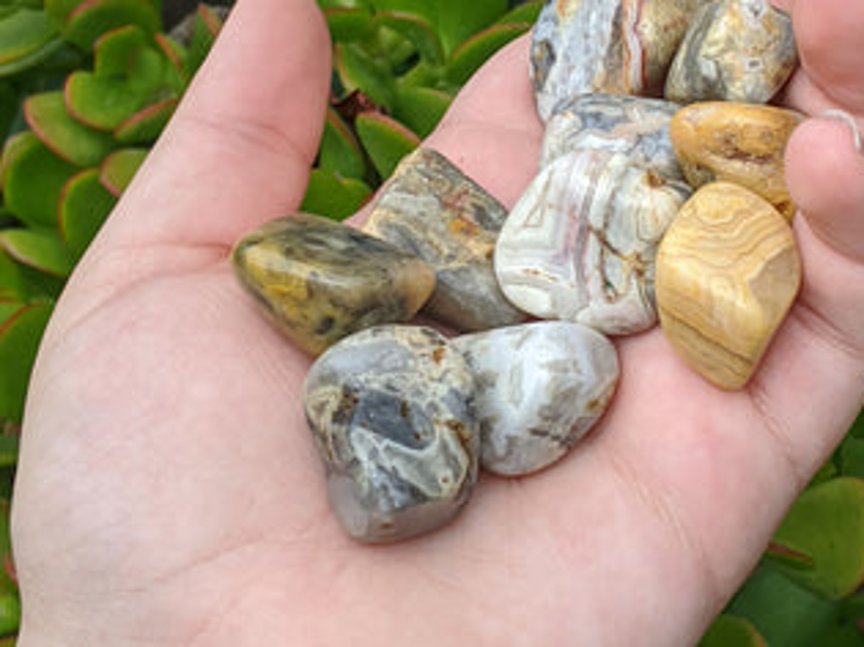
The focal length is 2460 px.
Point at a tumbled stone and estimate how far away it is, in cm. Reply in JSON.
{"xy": [393, 431], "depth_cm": 28.4}
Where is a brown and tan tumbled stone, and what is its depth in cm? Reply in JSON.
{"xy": [725, 281], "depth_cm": 28.4}
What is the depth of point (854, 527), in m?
0.30
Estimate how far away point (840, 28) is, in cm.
27.9
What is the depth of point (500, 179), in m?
0.34
